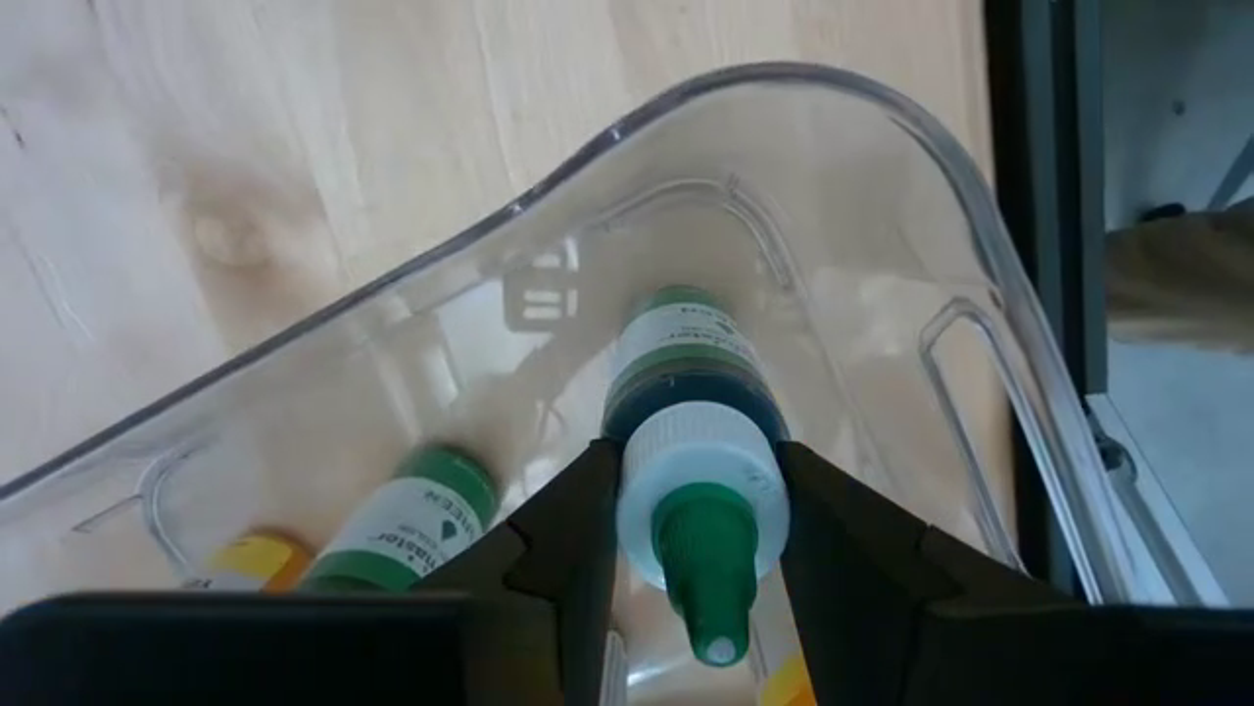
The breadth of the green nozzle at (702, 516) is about one centimetre.
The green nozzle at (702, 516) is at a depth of nine centimetres.
